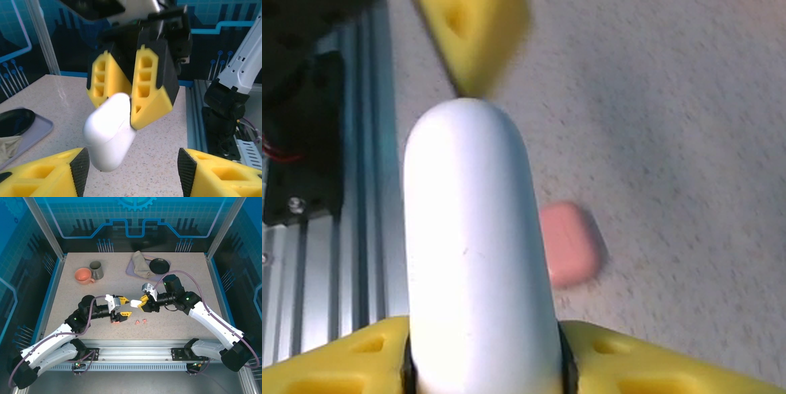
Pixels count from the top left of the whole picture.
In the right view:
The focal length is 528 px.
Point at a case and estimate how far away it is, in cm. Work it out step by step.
Location: (473, 267)
Endpoints: (408, 287), (549, 279)
Apparent span = √((549 − 408)² + (287 − 279)²) = 141 px
True span ≈ 2.0 cm
Depth = focal length × true span ÷ apparent span = 528 × 2.0 ÷ 141 = 7.5 cm
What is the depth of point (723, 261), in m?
0.34
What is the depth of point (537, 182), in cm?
41.1
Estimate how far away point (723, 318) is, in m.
0.32
